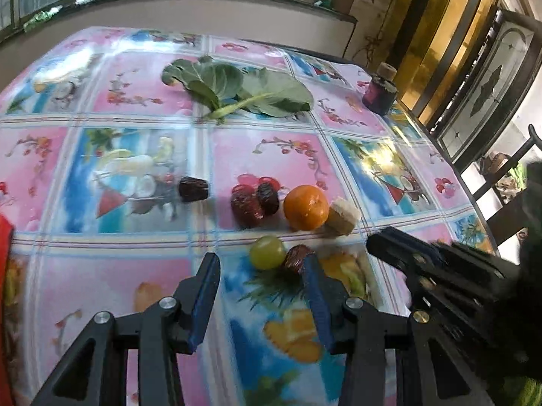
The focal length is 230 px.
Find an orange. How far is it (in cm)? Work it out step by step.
Pixel: (306, 204)
Opposite edges: (283, 207), (329, 207)
Apparent span = 329 - 283 = 46 px
Real span: about 3.5 cm
Distance from the camera = focal length * real span / apparent span = 230 * 3.5 / 46 = 17.5 cm
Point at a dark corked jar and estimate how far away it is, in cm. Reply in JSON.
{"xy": [379, 96], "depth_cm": 34.2}
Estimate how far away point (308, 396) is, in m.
0.112
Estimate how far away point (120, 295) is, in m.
0.128
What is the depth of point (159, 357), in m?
0.051
